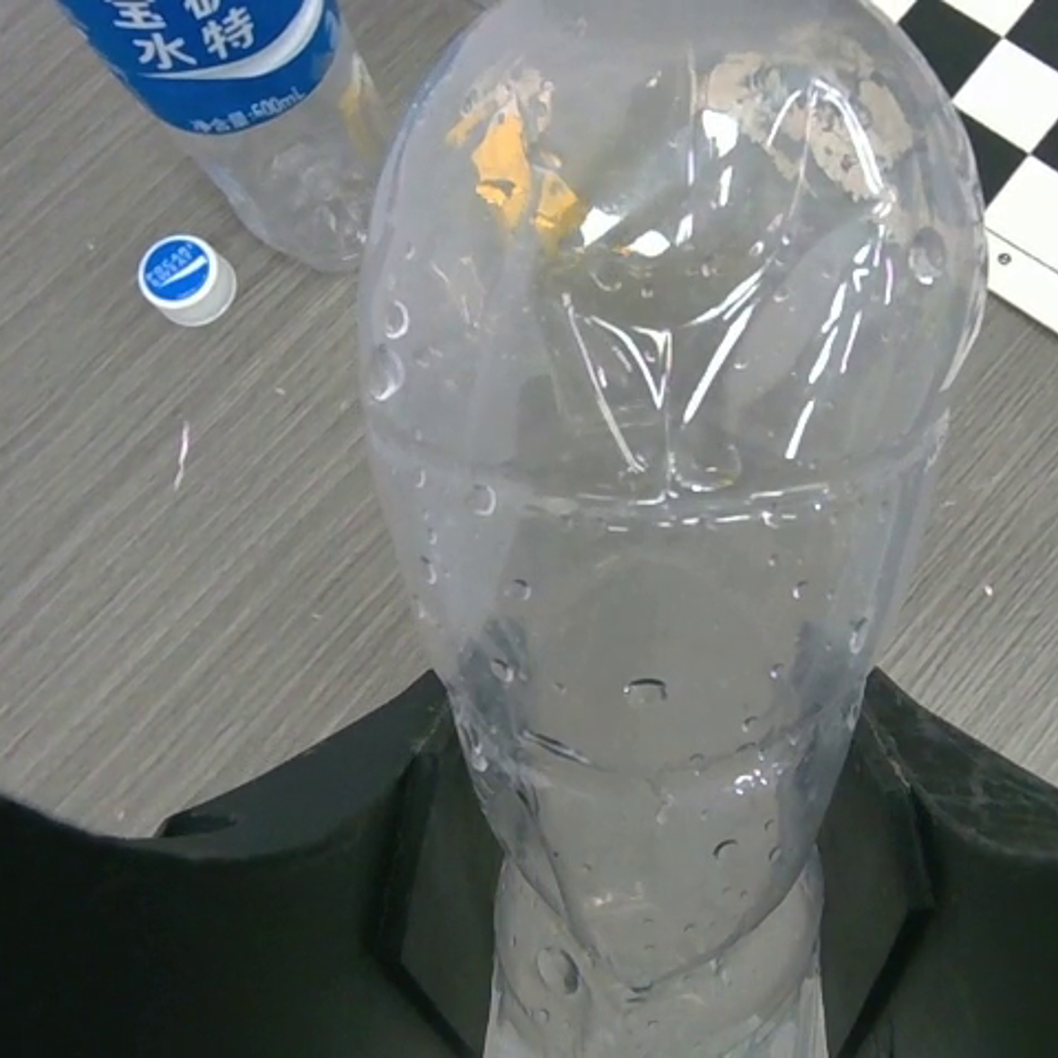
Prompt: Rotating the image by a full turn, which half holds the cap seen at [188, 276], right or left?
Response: left

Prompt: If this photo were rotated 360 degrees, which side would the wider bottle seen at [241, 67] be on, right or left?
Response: left

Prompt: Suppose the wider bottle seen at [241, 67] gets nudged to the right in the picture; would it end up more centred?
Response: yes

